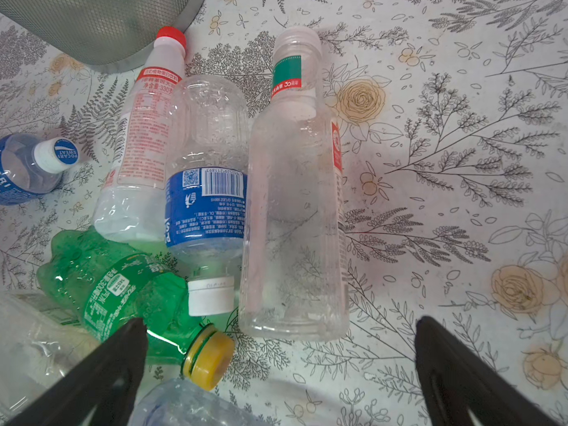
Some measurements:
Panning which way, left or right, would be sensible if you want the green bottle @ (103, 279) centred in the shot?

left

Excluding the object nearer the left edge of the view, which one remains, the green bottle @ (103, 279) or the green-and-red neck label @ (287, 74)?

the green-and-red neck label

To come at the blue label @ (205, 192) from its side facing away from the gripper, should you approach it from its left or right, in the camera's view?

left

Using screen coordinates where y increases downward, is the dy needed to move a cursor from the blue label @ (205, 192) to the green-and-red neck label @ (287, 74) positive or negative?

negative

